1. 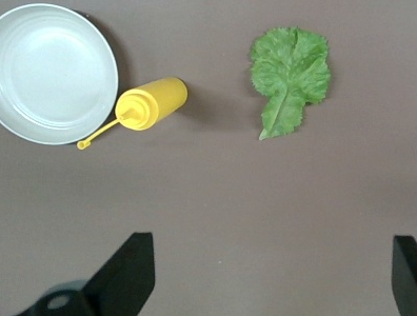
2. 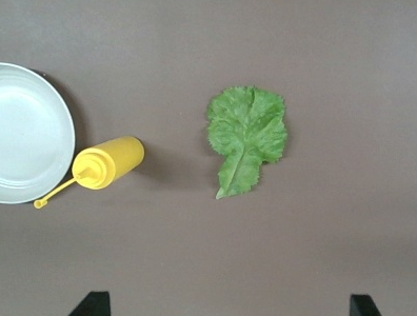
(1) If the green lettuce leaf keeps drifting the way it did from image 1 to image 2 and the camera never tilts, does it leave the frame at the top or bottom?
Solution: Bottom
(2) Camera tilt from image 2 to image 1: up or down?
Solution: Down
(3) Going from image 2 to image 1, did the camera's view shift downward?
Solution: Yes
